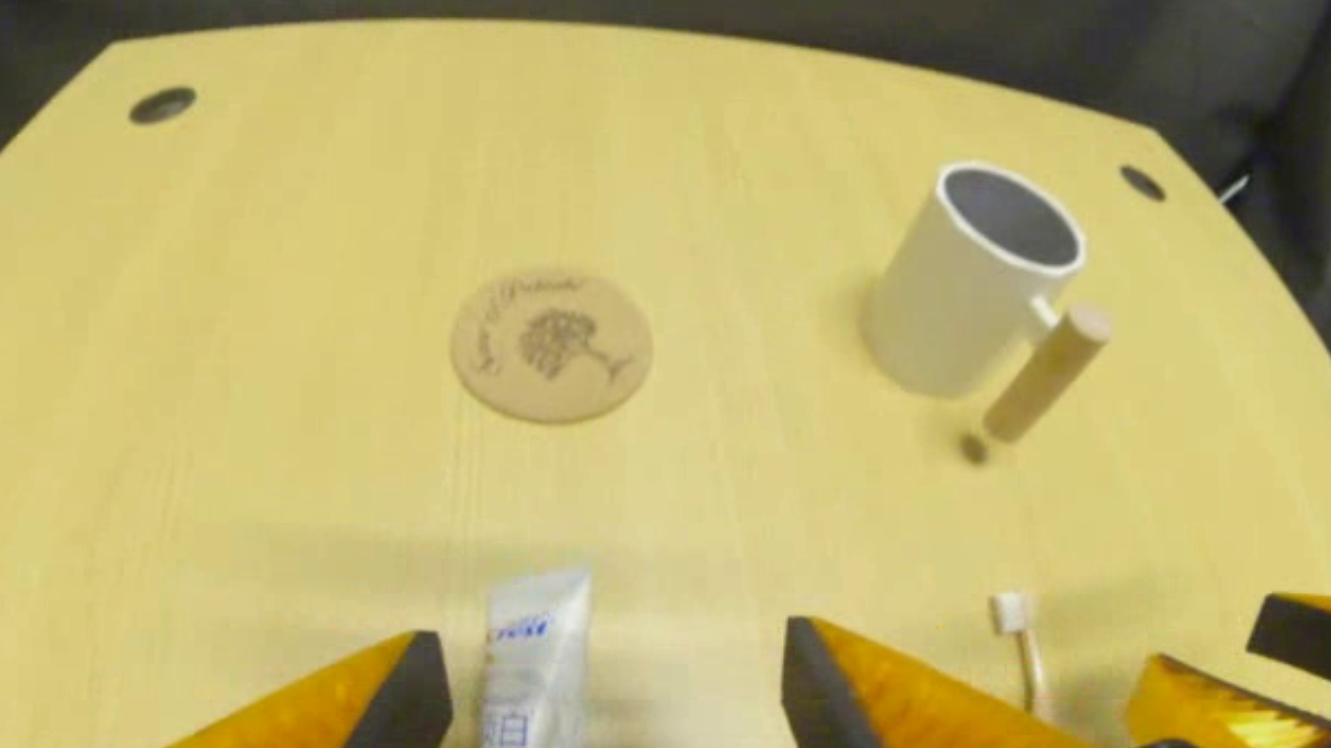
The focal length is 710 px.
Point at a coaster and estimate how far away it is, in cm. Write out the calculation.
Pixel: (555, 347)
Opposite edges: (453, 346), (652, 346)
Apparent span = 652 − 453 = 199 px
Actual span ≈ 9.9 cm
Distance = focal length × actual span / apparent span = 710 × 9.9 / 199 = 35.3 cm
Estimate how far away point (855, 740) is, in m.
0.10
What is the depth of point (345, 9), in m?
0.66
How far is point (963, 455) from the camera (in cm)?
33.3
